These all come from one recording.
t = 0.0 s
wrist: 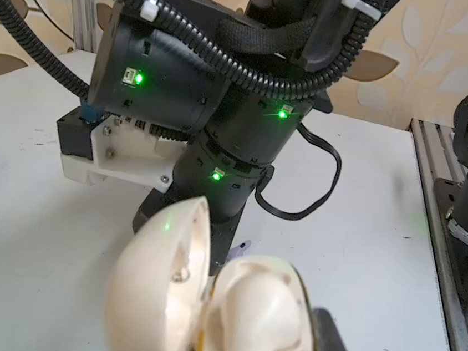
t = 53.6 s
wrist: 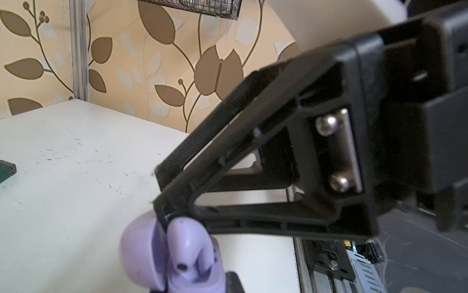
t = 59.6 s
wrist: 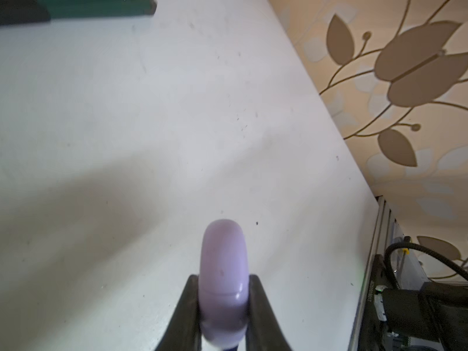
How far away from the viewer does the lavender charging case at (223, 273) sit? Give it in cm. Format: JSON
{"value_cm": 7.3}

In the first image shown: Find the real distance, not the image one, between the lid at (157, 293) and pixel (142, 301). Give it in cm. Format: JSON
{"value_cm": 0.3}

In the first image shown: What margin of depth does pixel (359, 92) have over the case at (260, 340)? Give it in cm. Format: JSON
{"value_cm": 62.8}

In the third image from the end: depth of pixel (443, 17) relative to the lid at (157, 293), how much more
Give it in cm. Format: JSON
{"value_cm": 51.0}

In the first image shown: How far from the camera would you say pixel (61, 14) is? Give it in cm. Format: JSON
{"value_cm": 77.2}

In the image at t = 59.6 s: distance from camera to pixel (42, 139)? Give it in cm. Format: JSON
{"value_cm": 13.8}

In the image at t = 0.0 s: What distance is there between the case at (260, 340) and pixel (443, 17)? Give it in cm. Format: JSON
{"value_cm": 68.5}

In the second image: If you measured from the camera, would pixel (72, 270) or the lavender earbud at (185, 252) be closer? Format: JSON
{"value": "lavender earbud at (185, 252)"}

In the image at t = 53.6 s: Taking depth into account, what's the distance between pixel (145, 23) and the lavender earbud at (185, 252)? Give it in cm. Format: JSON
{"value_cm": 75.0}

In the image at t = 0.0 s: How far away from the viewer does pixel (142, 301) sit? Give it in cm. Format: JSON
{"value_cm": 7.3}

